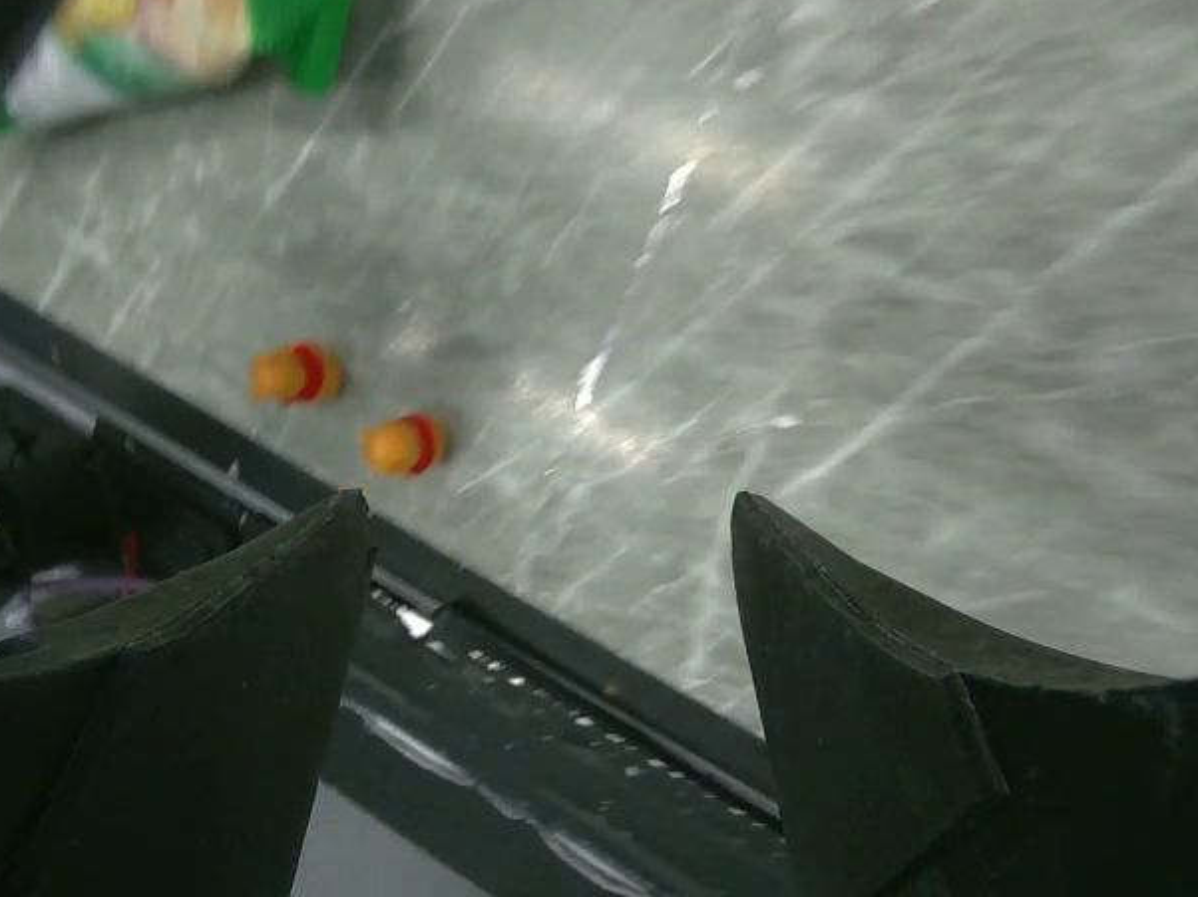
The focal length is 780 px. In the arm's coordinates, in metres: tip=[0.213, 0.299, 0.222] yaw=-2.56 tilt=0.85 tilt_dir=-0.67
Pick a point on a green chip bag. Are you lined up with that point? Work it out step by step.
Green chip bag: pixel (160, 20)
Spot straight below the gripper: (730, 421)
Error right in the picture ≈ -0.219 m
Error up in the picture ≈ 0.167 m
Picture right, in the arm's axes = (cos(yaw), sin(yaw)) = (cos(-2.56), sin(-2.56)) = (-0.836, -0.549)
Picture up, in the arm's axes = (-sin(yaw), cos(yaw)) = (0.549, -0.836)
Move = error right × picture right + error up × picture up = -0.219 × (-0.836, -0.549) + 0.167 × (0.549, -0.836) = (0.275, -0.019) m
Goal = tip + move = (0.213, 0.299) + (0.275, -0.019) = (0.488, 0.280) m
Length of the move = √(0.275² + (-0.019)²) = 0.276 m
Lined up (within 0.02 m)? 0.276 ≥ 0.02, so no
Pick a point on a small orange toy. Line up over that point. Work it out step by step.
Small orange toy: pixel (404, 448)
Spot straight below the gripper: (730, 421)
Error right in the picture ≈ -0.137 m
Error up in the picture ≈ -0.013 m
Picture right, in the arm's axes = (cos(yaw), sin(yaw)) = (cos(-2.56), sin(-2.56)) = (-0.836, -0.549)
Picture up, in the arm's axes = (-sin(yaw), cos(yaw)) = (0.549, -0.836)
Move = error right × picture right + error up × picture up = -0.137 × (-0.836, -0.549) + (-0.013) × (0.549, -0.836) = (0.107, 0.086) m
Goal = tip + move = (0.213, 0.299) + (0.107, 0.086) = (0.320, 0.385) m
Length of the move = √(0.107² + 0.086²) = 0.137 m
Lined up before the move (within 0.02 m)? 0.137 ≥ 0.02, so no
